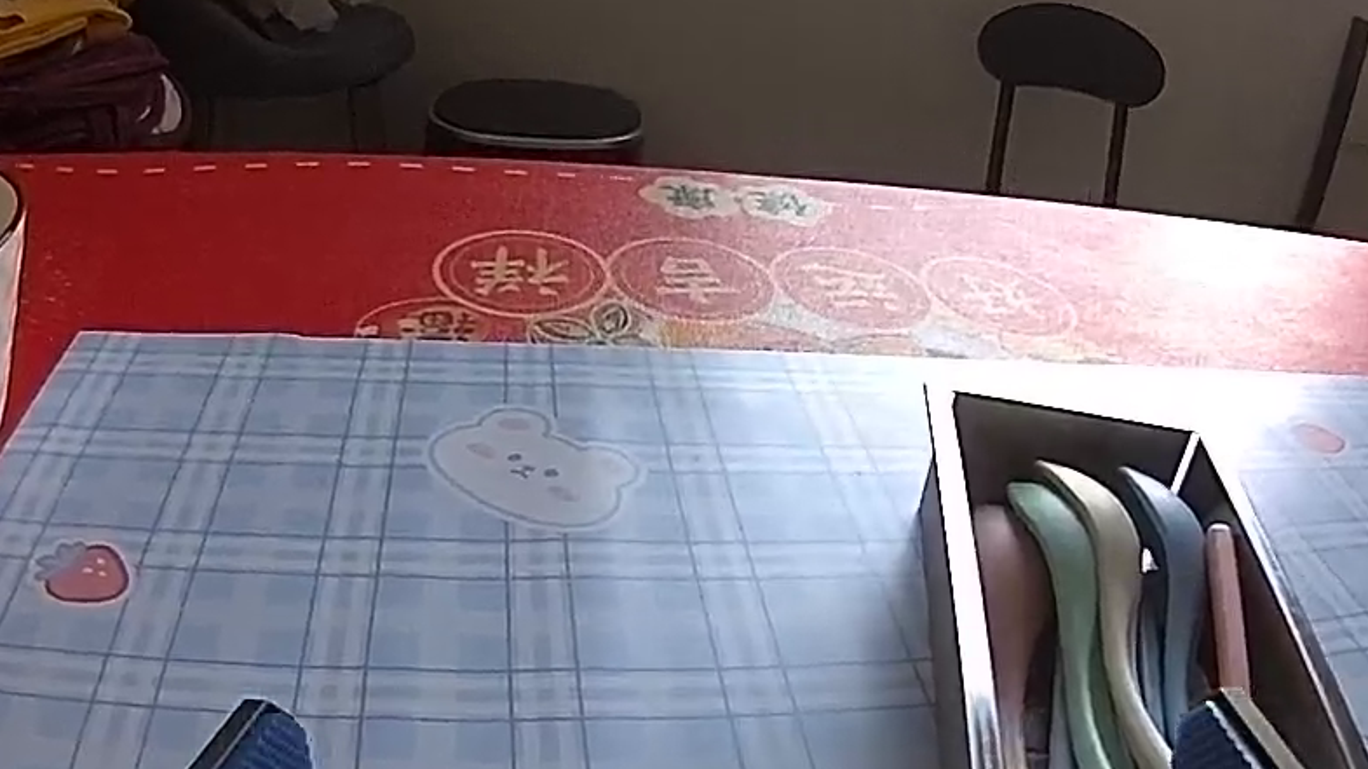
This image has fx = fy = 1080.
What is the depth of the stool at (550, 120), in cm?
114.6
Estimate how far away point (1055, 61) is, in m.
1.245
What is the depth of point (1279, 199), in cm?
150.1
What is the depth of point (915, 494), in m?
0.336
